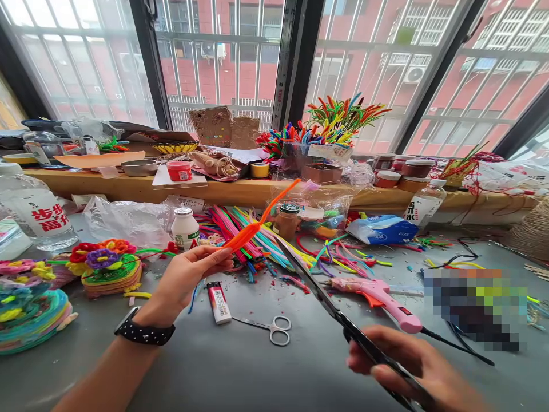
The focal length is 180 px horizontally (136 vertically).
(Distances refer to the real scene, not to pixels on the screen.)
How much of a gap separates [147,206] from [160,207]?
28 millimetres

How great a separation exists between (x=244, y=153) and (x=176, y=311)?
2.678 feet

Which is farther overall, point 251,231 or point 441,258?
point 441,258

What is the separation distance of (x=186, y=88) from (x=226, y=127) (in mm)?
350

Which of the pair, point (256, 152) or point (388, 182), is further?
point (256, 152)

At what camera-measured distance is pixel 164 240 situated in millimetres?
370

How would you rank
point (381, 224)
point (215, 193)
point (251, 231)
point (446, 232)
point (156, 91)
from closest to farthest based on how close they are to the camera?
point (251, 231) → point (381, 224) → point (215, 193) → point (446, 232) → point (156, 91)

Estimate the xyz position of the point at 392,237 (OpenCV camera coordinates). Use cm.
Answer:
(29.9, 10.6, 49.5)

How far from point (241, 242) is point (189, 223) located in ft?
0.47

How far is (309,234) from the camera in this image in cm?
51.9

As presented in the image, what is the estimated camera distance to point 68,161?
1.579ft

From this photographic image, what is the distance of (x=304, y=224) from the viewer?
1.723ft

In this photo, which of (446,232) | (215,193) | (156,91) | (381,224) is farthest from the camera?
(156,91)

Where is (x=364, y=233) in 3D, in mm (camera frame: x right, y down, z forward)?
(221, 90, 474)

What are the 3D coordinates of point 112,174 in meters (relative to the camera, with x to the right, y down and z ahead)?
(-0.485, -0.126, 0.499)

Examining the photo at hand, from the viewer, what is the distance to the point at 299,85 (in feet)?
2.94

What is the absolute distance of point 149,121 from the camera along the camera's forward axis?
1032 millimetres

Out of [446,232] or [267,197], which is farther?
[446,232]

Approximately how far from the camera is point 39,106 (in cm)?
88.6

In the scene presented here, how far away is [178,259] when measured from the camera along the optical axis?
0.750ft

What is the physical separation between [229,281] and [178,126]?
1139 mm

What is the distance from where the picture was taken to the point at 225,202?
56.5 cm

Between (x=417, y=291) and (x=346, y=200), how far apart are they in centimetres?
28.5
